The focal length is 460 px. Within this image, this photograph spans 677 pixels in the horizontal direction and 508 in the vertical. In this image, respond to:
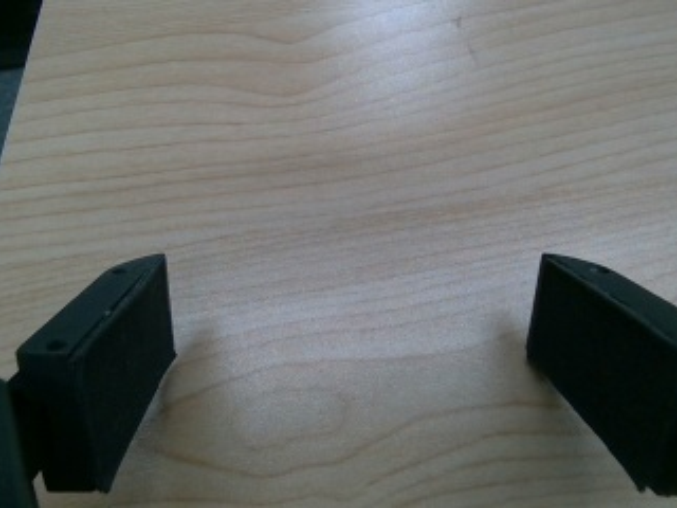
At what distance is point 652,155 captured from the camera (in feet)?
0.425

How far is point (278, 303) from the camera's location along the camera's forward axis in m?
0.110

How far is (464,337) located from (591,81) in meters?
0.093

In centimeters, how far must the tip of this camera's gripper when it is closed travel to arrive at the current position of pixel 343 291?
0.3

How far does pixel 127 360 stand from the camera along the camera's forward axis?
0.235ft

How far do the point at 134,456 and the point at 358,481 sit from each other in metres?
0.047

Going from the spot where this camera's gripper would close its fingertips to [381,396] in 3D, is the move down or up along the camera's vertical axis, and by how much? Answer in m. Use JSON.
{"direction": "down", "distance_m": 0.023}

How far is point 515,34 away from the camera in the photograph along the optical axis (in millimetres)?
153

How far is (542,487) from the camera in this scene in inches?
3.63

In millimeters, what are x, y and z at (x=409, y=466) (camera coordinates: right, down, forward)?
(14, 43, 94)

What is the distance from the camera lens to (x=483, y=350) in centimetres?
10.5

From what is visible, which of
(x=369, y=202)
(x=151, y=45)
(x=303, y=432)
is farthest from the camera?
(x=151, y=45)

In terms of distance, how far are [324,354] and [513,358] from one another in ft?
0.137

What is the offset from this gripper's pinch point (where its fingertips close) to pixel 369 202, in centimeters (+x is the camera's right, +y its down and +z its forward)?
(0.5, -2.1, 0.9)

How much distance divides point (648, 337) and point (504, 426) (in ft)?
0.134

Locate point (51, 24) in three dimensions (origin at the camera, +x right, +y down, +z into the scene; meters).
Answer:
(-0.104, -0.083, 0.159)

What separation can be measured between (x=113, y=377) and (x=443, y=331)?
0.070 meters

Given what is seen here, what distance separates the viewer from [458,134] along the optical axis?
13.4cm

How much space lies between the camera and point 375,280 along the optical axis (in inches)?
4.43

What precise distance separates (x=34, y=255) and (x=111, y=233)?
0.81 inches

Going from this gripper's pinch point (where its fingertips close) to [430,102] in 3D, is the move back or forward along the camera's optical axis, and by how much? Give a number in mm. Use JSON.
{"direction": "forward", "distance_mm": 26}

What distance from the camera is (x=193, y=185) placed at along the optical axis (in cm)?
12.6

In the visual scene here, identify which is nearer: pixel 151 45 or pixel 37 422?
pixel 37 422

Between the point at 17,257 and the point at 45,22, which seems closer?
the point at 17,257

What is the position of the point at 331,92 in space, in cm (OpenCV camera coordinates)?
(-0.2, -5.0, 14.2)

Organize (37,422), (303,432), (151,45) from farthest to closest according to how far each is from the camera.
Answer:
(151,45) → (303,432) → (37,422)

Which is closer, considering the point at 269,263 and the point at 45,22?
the point at 269,263
